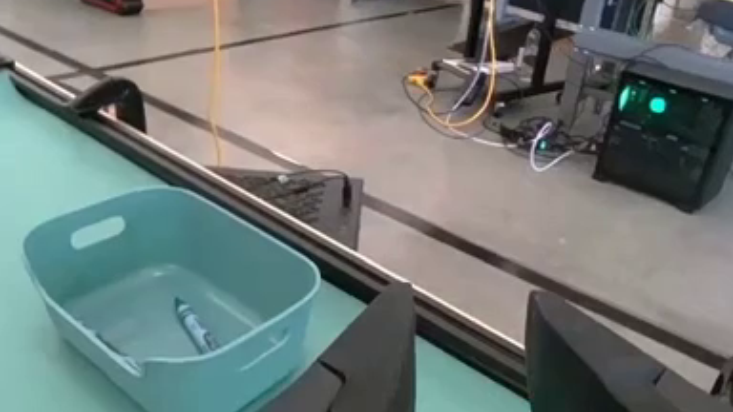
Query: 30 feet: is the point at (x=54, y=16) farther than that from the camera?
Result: Nope.
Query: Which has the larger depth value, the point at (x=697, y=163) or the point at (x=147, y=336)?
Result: The point at (x=697, y=163).
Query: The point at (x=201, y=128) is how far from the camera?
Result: 8.4 feet.
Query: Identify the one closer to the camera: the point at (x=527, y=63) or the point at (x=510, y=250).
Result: The point at (x=510, y=250).
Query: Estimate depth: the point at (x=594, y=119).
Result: 8.8 feet.
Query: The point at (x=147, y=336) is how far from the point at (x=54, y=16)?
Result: 12.7 feet.
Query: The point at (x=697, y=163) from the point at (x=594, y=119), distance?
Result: 1.8 feet.
